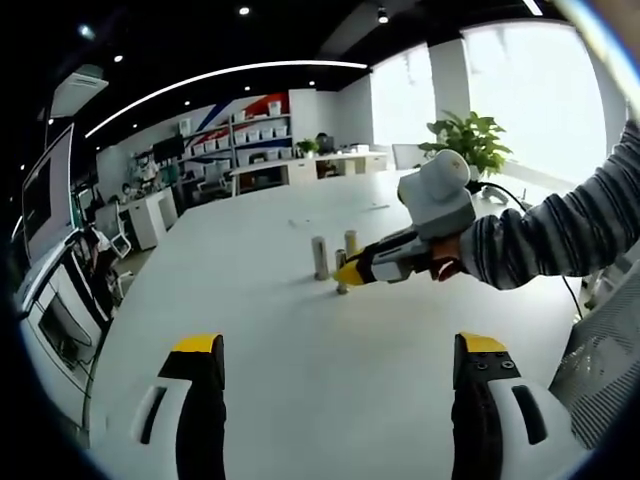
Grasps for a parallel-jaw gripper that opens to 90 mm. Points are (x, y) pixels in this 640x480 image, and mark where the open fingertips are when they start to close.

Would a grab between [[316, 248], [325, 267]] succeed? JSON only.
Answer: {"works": true}

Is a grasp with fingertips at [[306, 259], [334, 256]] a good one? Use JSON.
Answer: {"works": true}

